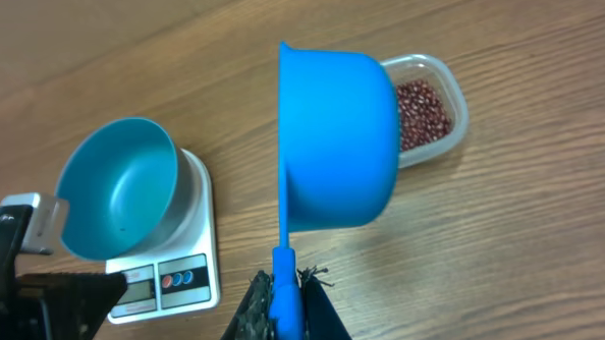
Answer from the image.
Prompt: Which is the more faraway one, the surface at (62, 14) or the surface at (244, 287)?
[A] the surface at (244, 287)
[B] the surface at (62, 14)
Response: B

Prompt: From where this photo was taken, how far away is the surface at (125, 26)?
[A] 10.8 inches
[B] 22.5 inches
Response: B

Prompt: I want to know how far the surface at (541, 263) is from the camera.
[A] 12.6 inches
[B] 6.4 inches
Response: A

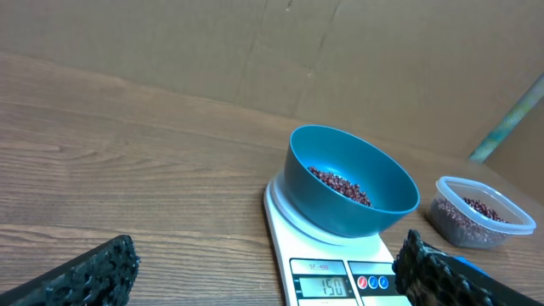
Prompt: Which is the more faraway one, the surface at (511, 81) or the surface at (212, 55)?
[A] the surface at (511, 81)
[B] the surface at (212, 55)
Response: A

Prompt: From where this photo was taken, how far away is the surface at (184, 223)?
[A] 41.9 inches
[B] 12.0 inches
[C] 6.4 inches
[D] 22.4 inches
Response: B

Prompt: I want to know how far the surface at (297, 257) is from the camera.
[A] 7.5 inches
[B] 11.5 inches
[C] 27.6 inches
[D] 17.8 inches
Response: B

